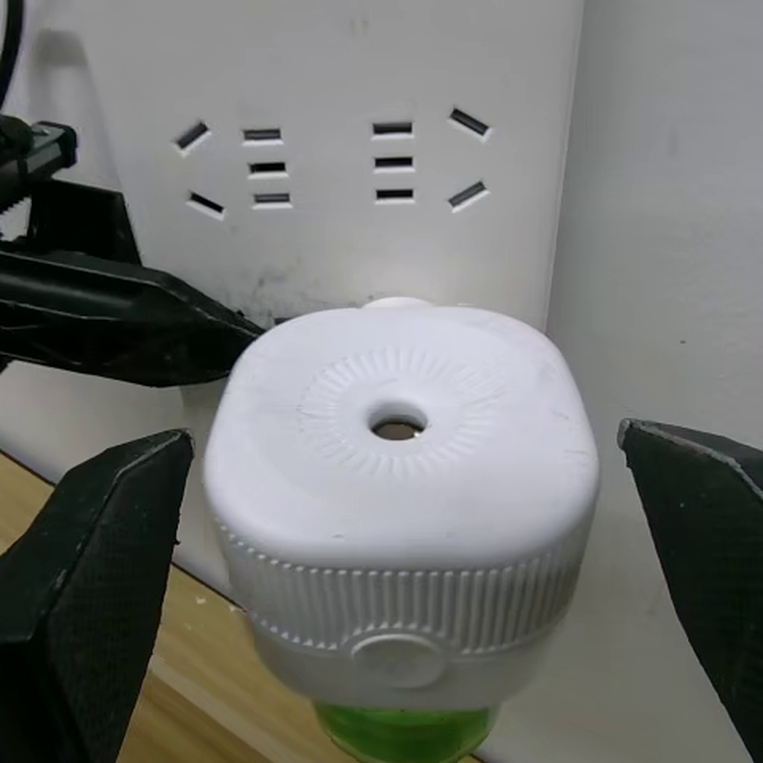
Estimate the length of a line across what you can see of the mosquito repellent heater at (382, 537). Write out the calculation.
Real span ≈ 5.5 cm
Edges: (229, 577), (599, 482)
Apparent span = √((599 − 229)² + (577 − 482)²) = 382 px
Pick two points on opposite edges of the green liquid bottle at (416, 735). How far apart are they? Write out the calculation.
Real span ≈ 3.4 cm
Edges: (327, 732), (486, 738)
Apparent span = √((486 − 327)² + (738 − 732)²) = 159 px
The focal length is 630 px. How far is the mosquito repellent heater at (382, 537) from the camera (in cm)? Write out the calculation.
Distance from the camera = focal length × real span / apparent span = 630 × 5.5 / 382 = 9.1 cm
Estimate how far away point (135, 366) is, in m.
0.143
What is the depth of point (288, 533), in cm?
8.3
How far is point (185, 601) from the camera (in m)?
0.353
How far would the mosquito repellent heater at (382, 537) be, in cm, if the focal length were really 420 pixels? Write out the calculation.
Distance from the camera = focal length × real span / apparent span = 420 × 5.5 / 382 = 6.0 cm
